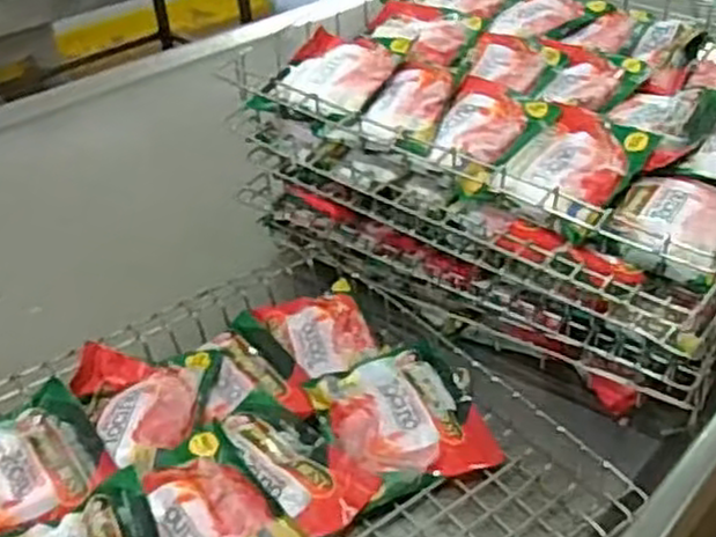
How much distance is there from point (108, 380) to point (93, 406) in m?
0.025

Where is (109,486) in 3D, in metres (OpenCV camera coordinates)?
(-0.185, 0.166, 0.677)

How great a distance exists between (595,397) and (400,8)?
508 millimetres

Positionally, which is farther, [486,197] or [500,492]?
[486,197]

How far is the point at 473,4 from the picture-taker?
3.181ft

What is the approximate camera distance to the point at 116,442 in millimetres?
715

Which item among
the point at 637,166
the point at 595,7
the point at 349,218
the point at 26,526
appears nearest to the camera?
the point at 26,526

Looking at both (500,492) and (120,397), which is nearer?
(500,492)

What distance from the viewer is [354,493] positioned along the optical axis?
2.173 ft

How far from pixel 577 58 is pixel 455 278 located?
286mm

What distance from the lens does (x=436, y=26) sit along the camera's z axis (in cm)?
93.2

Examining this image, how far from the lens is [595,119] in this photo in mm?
778

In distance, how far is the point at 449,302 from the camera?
0.838m

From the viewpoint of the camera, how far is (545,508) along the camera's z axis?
2.152 ft

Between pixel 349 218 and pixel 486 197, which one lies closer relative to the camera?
pixel 486 197

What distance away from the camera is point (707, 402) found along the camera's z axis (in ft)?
2.364

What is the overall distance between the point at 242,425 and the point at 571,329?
29.0cm

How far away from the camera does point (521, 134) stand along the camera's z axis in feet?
2.560

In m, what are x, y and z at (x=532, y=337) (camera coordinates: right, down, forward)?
(0.159, 0.063, 0.756)

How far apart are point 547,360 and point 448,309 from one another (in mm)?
117

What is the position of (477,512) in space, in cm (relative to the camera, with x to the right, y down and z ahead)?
(9.4, 19.3, 65.8)

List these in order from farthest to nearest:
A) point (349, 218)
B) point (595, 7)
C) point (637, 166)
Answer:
point (595, 7), point (349, 218), point (637, 166)

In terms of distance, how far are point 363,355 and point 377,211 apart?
14.3 centimetres
